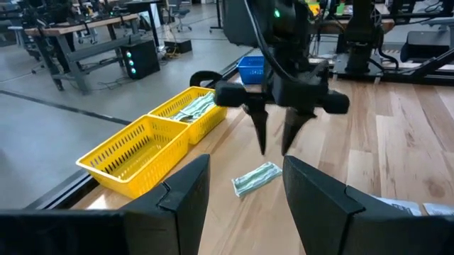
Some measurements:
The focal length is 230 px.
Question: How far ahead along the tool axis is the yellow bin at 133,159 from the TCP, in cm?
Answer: 28.3 centimetres

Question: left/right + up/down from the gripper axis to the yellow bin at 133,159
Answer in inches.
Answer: left 7.4 inches; down 5.6 inches

